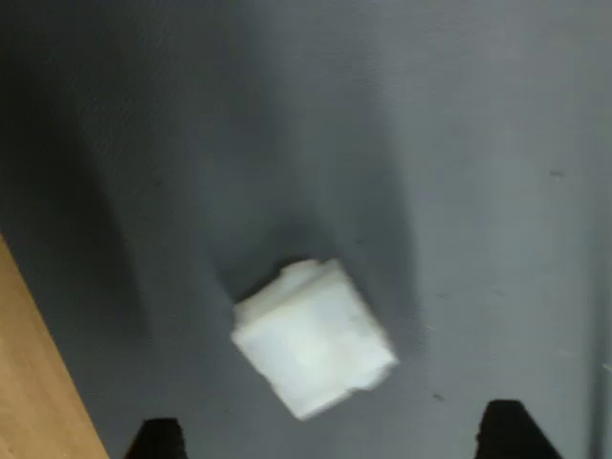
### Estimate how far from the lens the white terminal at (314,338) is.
12cm

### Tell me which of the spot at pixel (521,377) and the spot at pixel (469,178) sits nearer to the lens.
the spot at pixel (469,178)

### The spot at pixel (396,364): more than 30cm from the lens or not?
no

